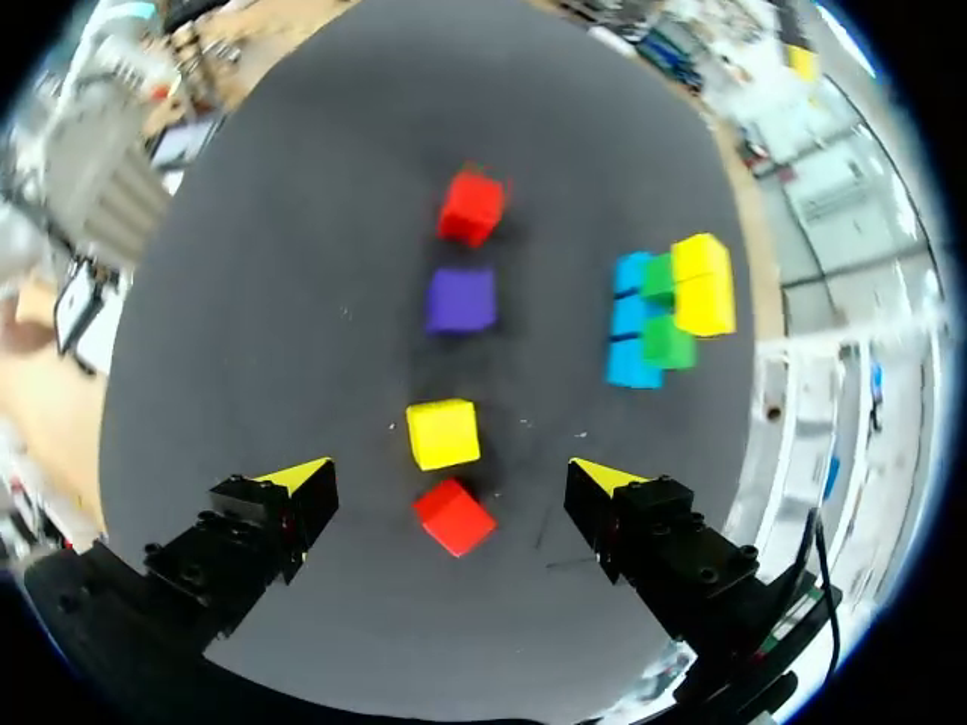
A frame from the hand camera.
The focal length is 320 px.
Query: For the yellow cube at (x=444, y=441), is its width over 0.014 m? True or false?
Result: True
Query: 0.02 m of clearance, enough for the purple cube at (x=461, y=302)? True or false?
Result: False
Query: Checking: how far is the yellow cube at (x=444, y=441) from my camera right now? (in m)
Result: 0.148
